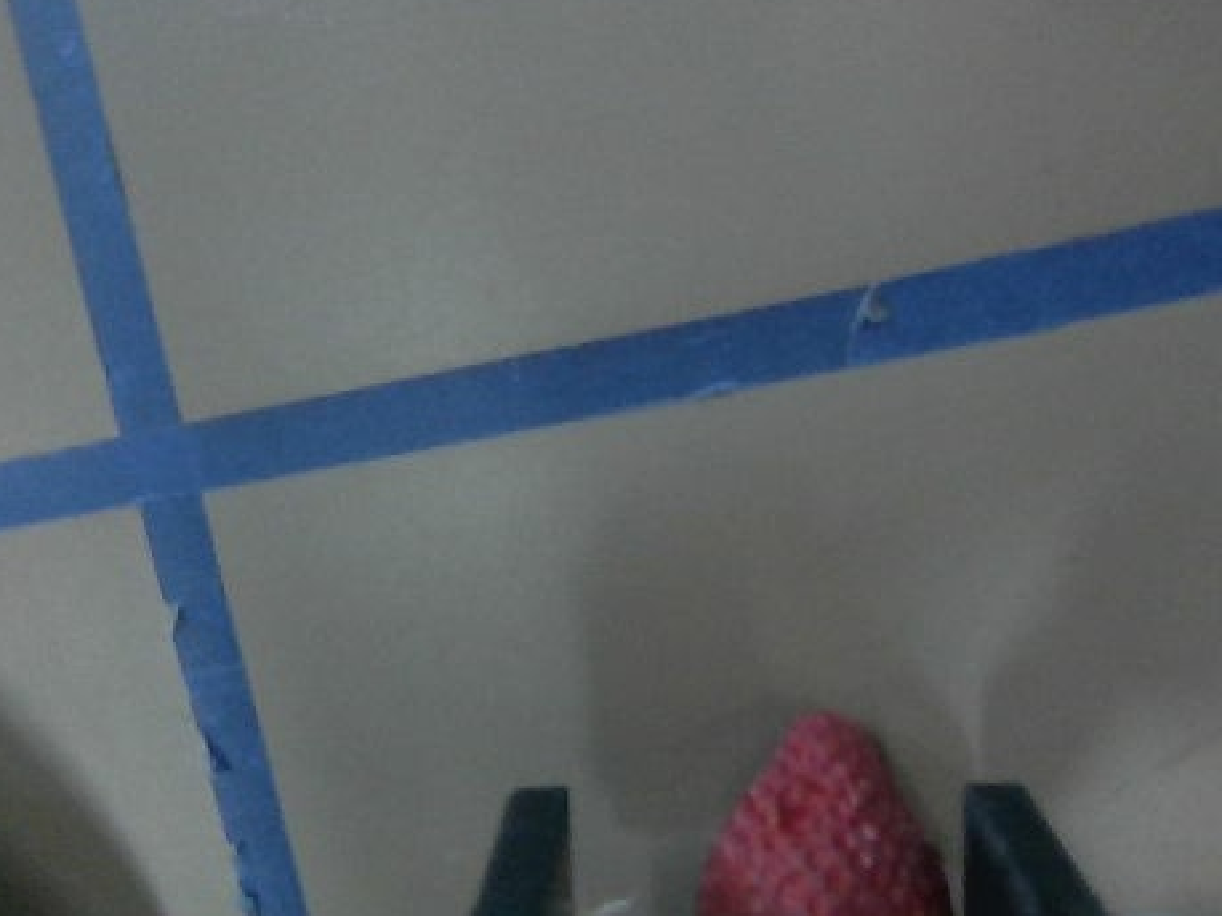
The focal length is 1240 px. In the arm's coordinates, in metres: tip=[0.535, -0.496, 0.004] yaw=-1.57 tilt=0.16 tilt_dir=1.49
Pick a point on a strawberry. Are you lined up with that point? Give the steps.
Strawberry: at (823, 901)
Where the gripper would land: (766, 856)
Gap right in the image ≈ 0.009 m
Gap up in the image ≈ 0.004 m
Image right, in the arm's axes = (cos(yaw), sin(yaw)) = (cos(-1.57), sin(-1.57)) = (0.001, -1.000)
Image up, in the arm's axes = (-sin(yaw), cos(yaw)) = (1.000, 0.001)
Move = gap right * image right + gap up * image up = 0.009 * (0.001, -1.000) + 0.004 * (1.000, 0.001) = (0.004, -0.009) m
New position = tip + move = (0.535, -0.496) + (0.004, -0.009) = (0.539, -0.505) m
Distance to move = sqrt(0.004^2 + (-0.009)^2) = 0.010 m
Lined up (within 0.02 m)? 0.010 < 0.02, so yes
